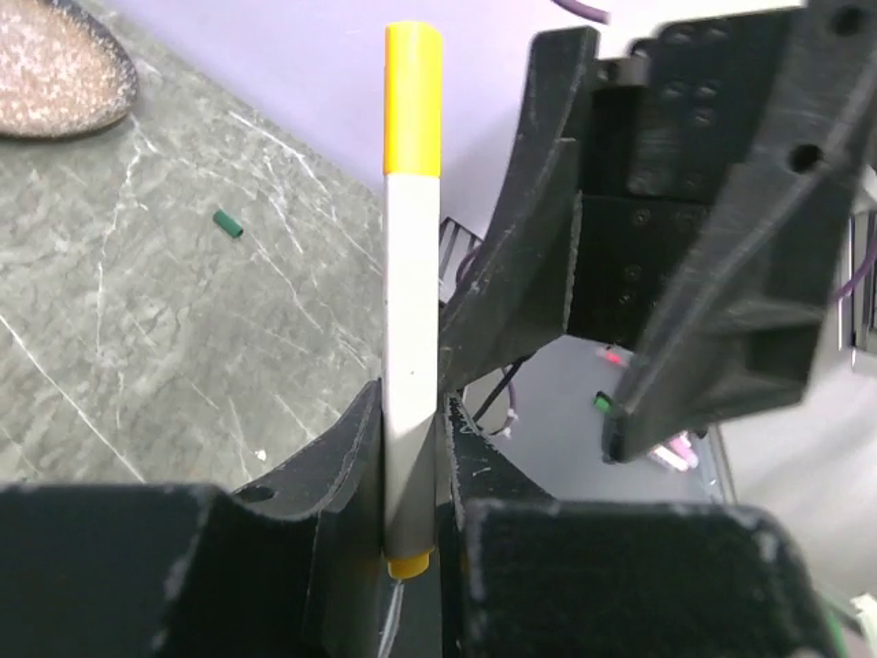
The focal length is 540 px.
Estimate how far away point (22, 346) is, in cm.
36.8
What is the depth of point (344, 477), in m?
0.084
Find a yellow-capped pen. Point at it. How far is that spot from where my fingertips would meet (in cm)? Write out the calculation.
Where the fingertips would meet: pixel (415, 396), depth ≈ 14.9 cm
Yellow-capped pen: pixel (413, 95), depth ≈ 10.8 cm
Ahead = object depth - fingertip depth = 10.8 - 14.9 = -4.1 cm
Right of the fingertips ≈ 0.1 cm
Down from the fingertips ≈ -6.6 cm
Straight-line distance = √(ahead² + right² + down²) = √((-4.1)² + 0.1² + (-6.6)²) = 7.8 cm
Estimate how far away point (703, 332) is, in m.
0.111
